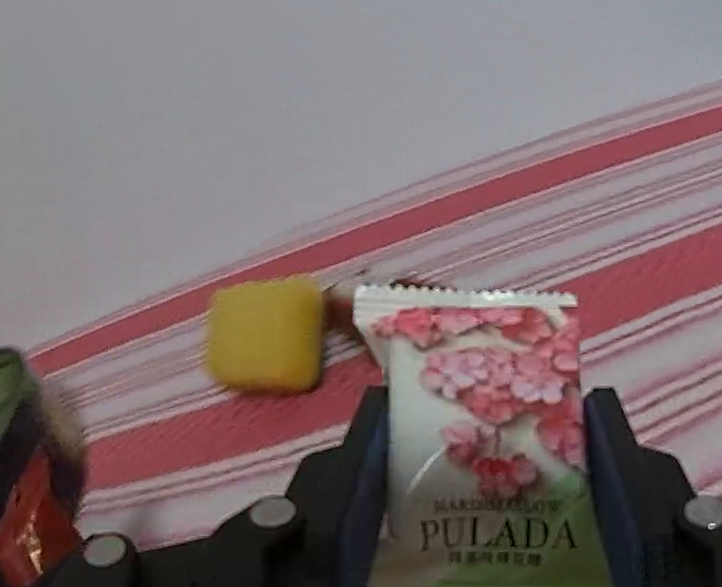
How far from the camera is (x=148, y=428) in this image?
34.3cm

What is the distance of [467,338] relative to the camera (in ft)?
0.387

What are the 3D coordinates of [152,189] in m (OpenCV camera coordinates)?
(-0.183, -0.085, 0.472)

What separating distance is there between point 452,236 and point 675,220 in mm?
150

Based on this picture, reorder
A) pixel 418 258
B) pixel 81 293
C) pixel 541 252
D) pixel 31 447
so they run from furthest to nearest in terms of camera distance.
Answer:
pixel 81 293
pixel 418 258
pixel 541 252
pixel 31 447

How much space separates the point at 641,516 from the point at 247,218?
1.482ft

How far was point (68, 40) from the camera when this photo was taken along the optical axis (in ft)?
1.310

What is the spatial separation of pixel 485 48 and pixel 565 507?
41.6cm

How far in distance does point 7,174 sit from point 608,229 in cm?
49.7

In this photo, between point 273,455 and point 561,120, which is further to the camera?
point 561,120

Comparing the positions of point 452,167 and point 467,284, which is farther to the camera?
point 452,167

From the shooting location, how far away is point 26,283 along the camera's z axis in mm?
504

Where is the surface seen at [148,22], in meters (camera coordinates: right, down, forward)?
(-0.178, -0.206, 0.401)

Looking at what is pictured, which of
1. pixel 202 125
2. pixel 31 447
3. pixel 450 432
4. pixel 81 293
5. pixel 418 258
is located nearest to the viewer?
pixel 450 432

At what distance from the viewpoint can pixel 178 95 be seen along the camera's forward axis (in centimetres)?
43.4

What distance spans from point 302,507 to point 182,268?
0.456 m

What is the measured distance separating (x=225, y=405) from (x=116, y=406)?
108 mm

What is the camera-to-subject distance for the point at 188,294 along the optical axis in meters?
0.487

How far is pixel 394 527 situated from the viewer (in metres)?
0.108

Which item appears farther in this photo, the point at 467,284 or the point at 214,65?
the point at 214,65

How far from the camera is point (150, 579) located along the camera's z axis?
0.246 ft

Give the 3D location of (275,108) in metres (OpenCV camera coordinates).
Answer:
(-0.073, -0.146, 0.447)

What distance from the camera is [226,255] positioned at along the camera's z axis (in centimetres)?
50.8
